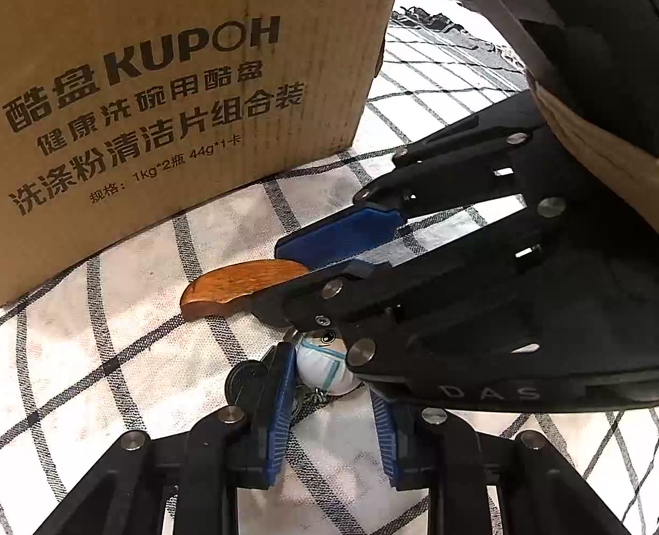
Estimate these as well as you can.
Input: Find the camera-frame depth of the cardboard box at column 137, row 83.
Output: 8.6 cm
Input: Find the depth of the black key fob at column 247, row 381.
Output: 10.0 cm
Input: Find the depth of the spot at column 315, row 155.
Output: 18.3 cm
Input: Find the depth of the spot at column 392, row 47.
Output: 32.0 cm
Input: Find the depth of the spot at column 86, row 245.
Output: 12.6 cm
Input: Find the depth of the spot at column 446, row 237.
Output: 17.8 cm
